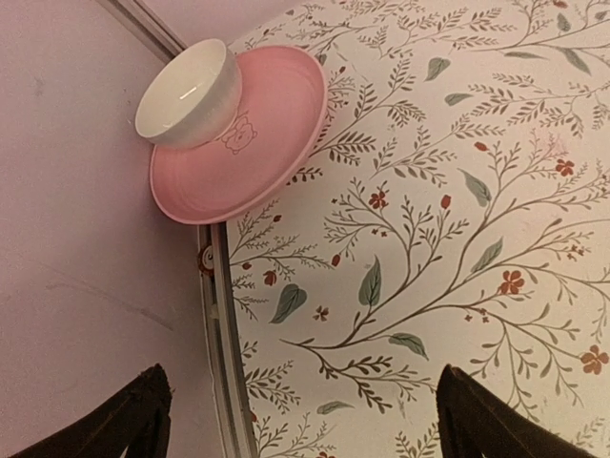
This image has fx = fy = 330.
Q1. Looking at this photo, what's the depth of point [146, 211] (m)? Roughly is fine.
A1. 0.29

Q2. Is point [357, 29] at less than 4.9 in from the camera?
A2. no

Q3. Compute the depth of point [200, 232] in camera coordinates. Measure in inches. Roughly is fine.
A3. 14

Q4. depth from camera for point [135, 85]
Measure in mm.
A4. 325

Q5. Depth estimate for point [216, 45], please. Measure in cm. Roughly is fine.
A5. 27

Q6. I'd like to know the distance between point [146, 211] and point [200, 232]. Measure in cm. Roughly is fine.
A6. 8

